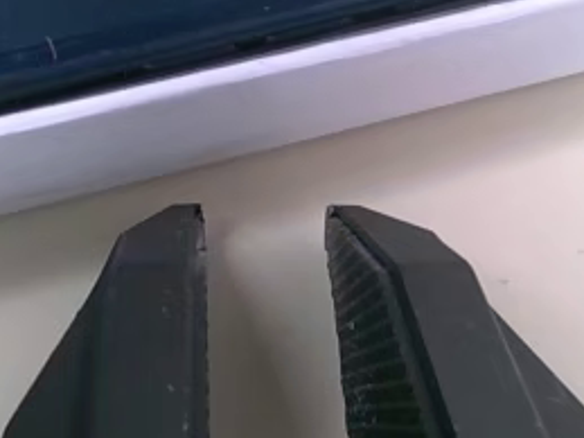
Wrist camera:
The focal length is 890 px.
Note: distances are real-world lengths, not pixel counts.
<question>Can you estimate how far the point at x=192, y=432 is from the point at x=483, y=32?</question>
<answer>About 0.060 m.</answer>
<question>Of the point at x=526, y=186 and the point at x=192, y=432, which has the smaller depth?</question>
<answer>The point at x=192, y=432.</answer>
<question>Is the separation between the point at x=483, y=32 and the camera under 0.04 m?</question>
<answer>No.</answer>
<question>I'd like to know the distance between the point at x=179, y=181 and the point at x=10, y=211.</question>
<answer>About 0.020 m.</answer>
